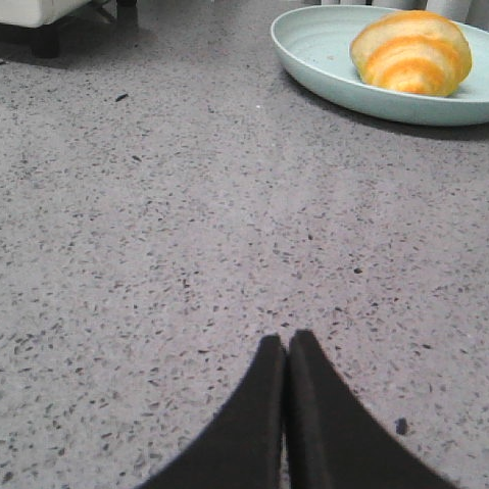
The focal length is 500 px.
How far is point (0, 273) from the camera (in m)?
0.182
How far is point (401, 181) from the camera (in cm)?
26.7
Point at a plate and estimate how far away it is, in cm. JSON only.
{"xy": [312, 36], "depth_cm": 42.0}
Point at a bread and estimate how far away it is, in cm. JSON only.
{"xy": [414, 51], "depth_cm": 32.0}
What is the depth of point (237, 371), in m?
0.161
